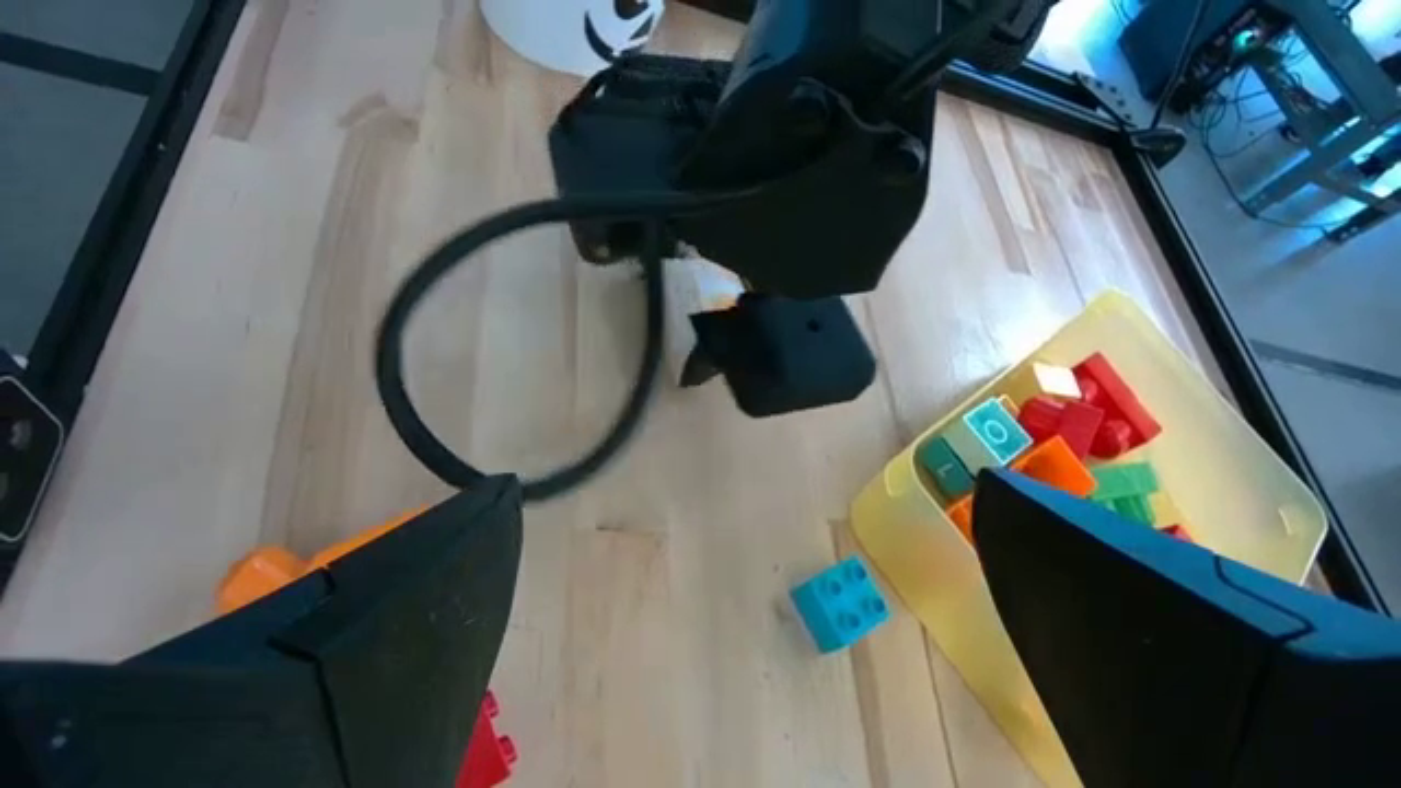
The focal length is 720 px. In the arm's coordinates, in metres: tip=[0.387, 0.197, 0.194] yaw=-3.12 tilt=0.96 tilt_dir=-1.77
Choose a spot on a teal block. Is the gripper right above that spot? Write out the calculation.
Teal block: at (986, 436)
Going straight down, the gripper lands at: (561, 709)
Error right in the picture ≈ 0.201 m
Error up in the picture ≈ 0.137 m
Picture right, in the arm's axes = (cos(yaw), sin(yaw)) = (cos(-3.12), sin(-3.12)) = (-1.000, -0.022)
Picture up, in the arm's axes = (-sin(yaw), cos(yaw)) = (0.022, -1.000)
Move = error right * picture right + error up * picture up = 0.201 * (-1.000, -0.022) + 0.137 * (0.022, -1.000) = (-0.198, -0.141) m
New position = tip + move = (0.387, 0.197) + (-0.198, -0.141) = (0.189, 0.056) m
Length of the move = sqrt((-0.198)^2 + (-0.141)^2) = 0.243 m
Lined up (within 0.02 m)? 0.243 >= 0.02, so no
